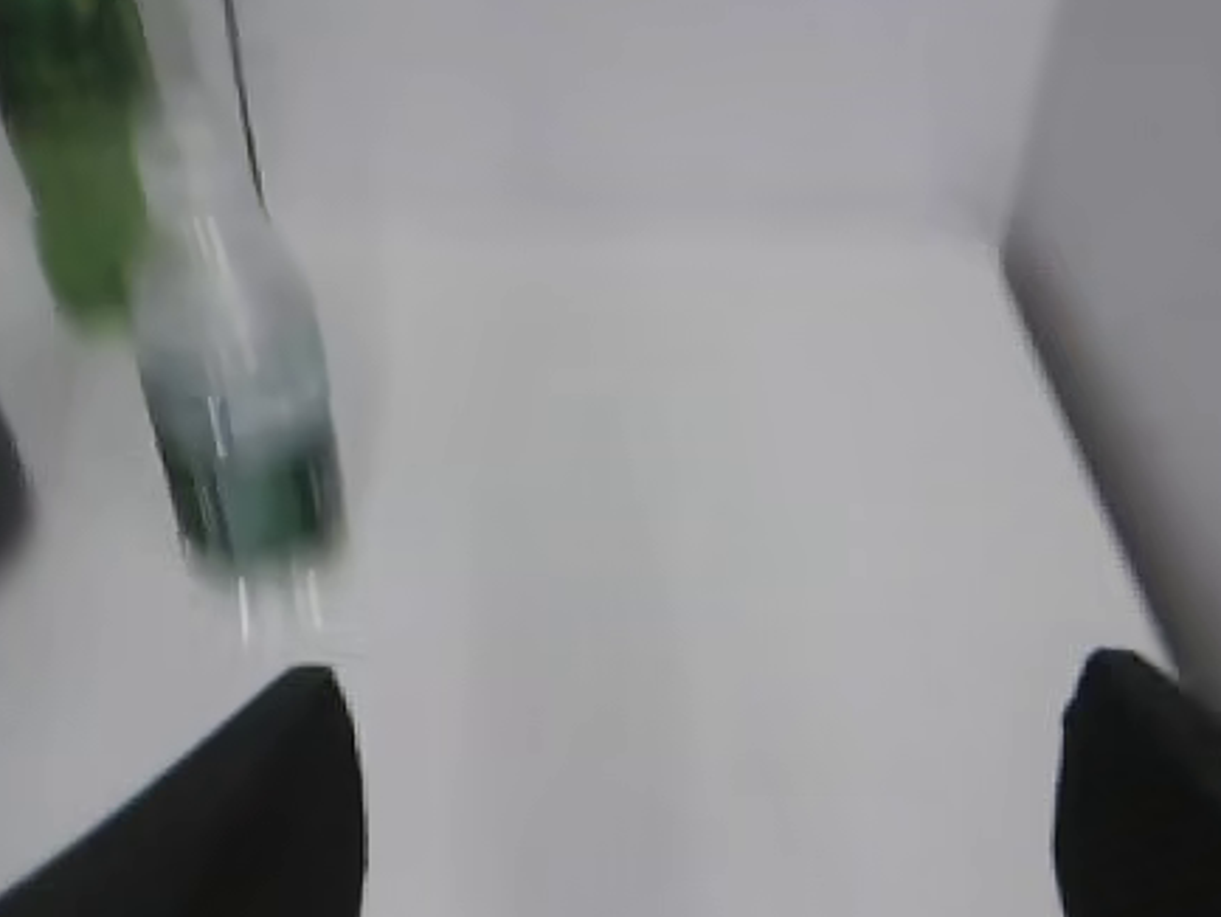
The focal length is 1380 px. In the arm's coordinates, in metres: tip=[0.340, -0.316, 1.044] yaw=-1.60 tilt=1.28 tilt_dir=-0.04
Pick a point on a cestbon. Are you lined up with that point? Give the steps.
Cestbon: at (237, 406)
Where the gripper would land if lowered vertically: below the picture
Offset right in the picture ≈ -0.142 m
Offset up in the picture ≈ 0.282 m
Picture right, in the arm's axes = (cos(yaw), sin(yaw)) = (cos(-1.60), sin(-1.60)) = (-0.029, -1.000)
Picture up, in the arm's axes = (-sin(yaw), cos(yaw)) = (1.000, -0.029)
Move = offset right * picture right + offset up * picture up = -0.142 * (-0.029, -1.000) + 0.282 * (1.000, -0.029) = (0.286, 0.134) m
Target = tip + move = (0.340, -0.316) + (0.286, 0.134) = (0.626, -0.182) m
Length of the move = sqrt(0.286^2 + 0.134^2) = 0.316 m
Lined up (within 0.02 m)? 0.316 >= 0.02, so no
